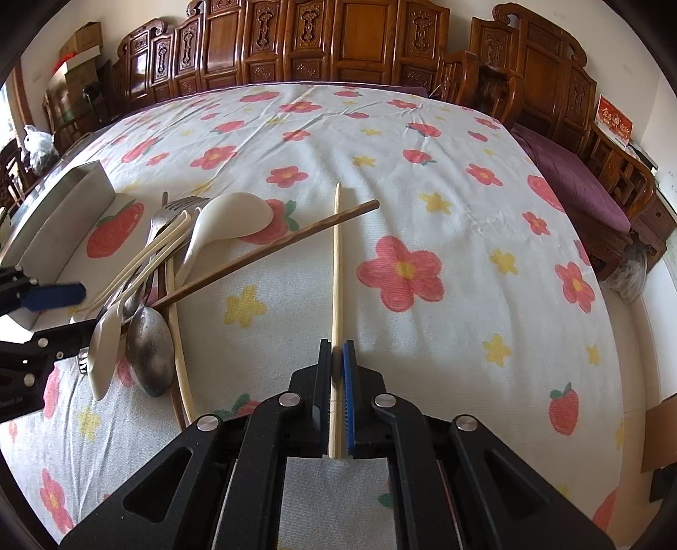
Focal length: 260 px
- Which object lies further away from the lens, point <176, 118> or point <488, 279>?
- That would be point <176, 118>.
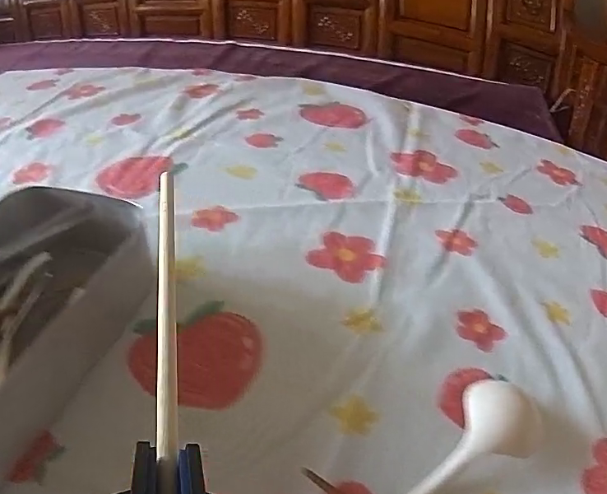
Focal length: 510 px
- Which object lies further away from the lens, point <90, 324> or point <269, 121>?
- That would be point <269, 121>.
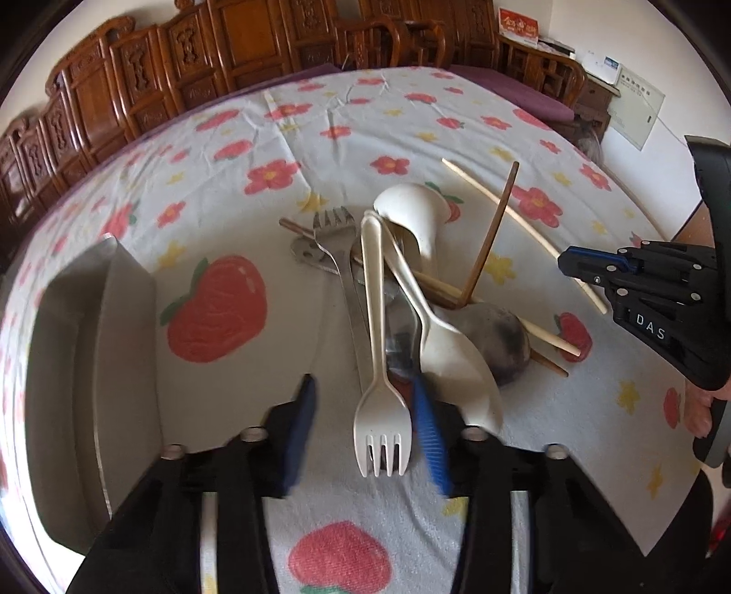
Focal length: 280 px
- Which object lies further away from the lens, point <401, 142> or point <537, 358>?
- That would be point <401, 142>.
